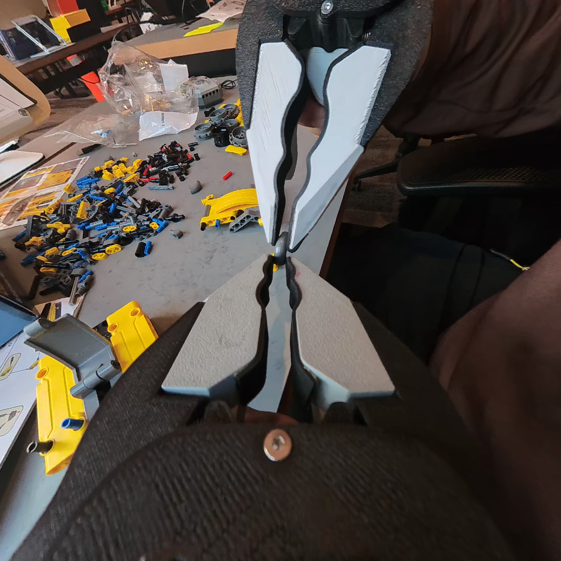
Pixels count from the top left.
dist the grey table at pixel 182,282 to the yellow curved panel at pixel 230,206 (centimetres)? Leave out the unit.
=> 9.0
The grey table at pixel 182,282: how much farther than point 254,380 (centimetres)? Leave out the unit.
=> 14.9
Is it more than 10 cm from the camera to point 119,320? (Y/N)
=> Y
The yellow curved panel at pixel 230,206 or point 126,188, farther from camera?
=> point 126,188
